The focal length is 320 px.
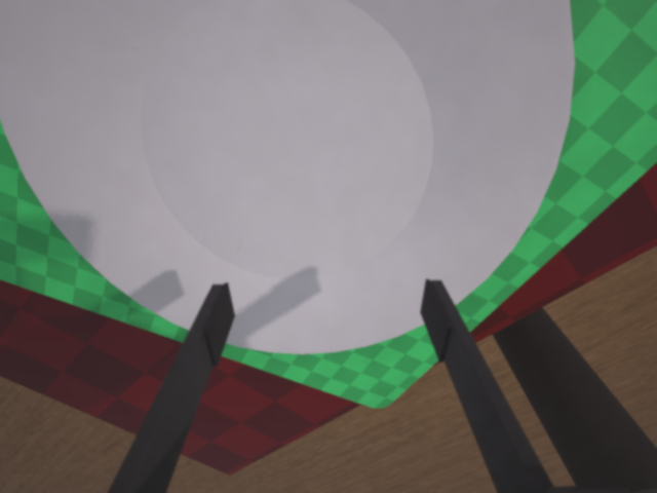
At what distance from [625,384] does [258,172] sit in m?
2.343

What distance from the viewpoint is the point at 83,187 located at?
5.94 inches

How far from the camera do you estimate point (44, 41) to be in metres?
0.120

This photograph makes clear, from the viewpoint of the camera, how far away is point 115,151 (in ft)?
0.480

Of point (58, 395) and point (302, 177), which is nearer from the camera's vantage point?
point (302, 177)

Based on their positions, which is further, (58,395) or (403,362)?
(58,395)

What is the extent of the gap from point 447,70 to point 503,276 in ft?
0.401

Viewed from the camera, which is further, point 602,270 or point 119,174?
point 602,270

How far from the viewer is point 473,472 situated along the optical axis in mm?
2209

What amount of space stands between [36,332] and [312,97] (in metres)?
0.251

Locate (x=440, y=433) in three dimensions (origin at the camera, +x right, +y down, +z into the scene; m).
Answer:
(0.693, 1.155, 1.958)

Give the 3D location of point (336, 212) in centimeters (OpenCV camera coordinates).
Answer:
(0.4, -1.8, 16.5)

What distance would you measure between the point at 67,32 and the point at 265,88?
2.92 inches

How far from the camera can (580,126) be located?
0.145m

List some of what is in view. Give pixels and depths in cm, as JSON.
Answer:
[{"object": "plate", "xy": [288, 149], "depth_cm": 14.8}]

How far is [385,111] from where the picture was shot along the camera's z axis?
0.139m

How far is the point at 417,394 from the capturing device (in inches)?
69.15

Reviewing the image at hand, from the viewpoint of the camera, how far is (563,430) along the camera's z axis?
0.363 meters
